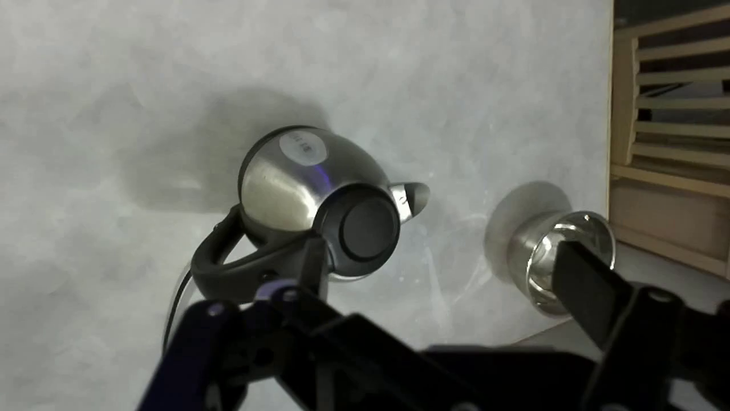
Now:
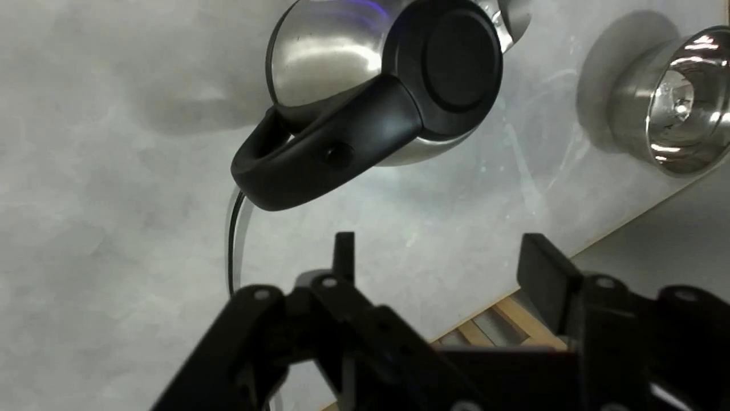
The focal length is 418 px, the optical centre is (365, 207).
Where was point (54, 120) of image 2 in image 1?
[56, 182]
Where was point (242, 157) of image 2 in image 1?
[201, 256]
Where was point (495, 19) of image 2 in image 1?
[401, 200]
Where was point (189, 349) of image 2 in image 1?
[111, 390]
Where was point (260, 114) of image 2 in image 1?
[226, 208]
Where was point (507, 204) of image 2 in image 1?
[417, 310]
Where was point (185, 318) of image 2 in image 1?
[115, 362]
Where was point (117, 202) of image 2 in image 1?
[87, 254]
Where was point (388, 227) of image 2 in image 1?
hidden
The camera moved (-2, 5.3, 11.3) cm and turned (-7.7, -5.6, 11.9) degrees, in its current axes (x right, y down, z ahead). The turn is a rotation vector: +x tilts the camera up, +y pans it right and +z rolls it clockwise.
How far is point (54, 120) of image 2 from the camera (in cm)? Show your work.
Same point in image 1: (56, 182)
Lens distortion: small
With the camera's turn undone = (56, 182) rotated by (7.7, 5.6, -11.9) degrees = (109, 186)
Shift in y = 186 - 120 = 66 px
Pixels from centre = 186 - 207 = -21 px
Depth = (focal length * move down - pixels from centre * move ahead) / shift = (418 * 5.3 - (-21) * 11.3) / 66 = (2215.4 - (-237.3)) / 66 = 2452.7 / 66 = 37.2 cm
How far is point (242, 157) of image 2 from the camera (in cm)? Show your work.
Same point in image 1: (201, 256)
Lens distortion: small
With the camera's turn undone = (201, 256) rotated by (7.7, 5.6, -11.9) degrees = (255, 227)
Shift in y = 227 - 157 = 70 px
Pixels from centre = 227 - 207 = 20 px
Depth = (focal length * move down - pixels from centre * move ahead) / shift = (418 * 5.3 - 20 * 11.3) / 70 = (2215.4 - 226) / 70 = 1989.4 / 70 = 28.4 cm
